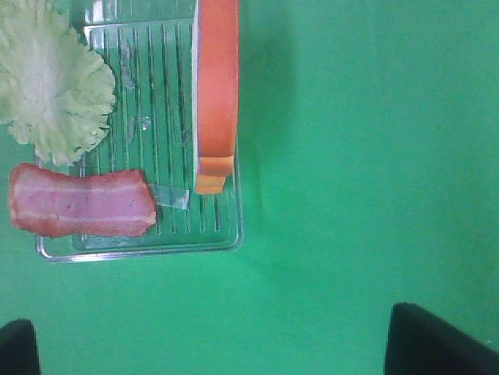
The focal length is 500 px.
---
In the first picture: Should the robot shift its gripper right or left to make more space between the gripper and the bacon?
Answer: right
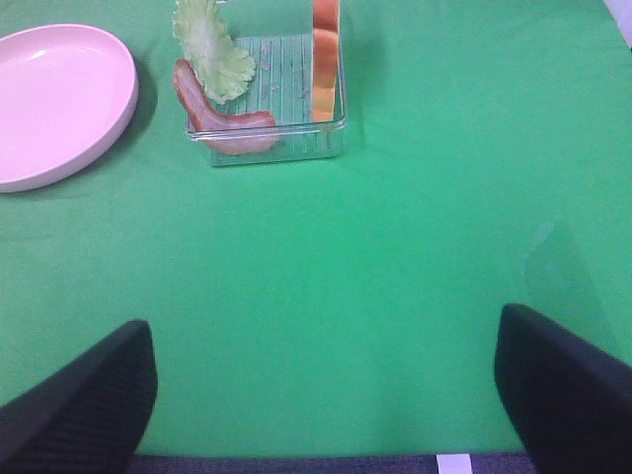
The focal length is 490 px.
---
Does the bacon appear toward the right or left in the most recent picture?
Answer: left
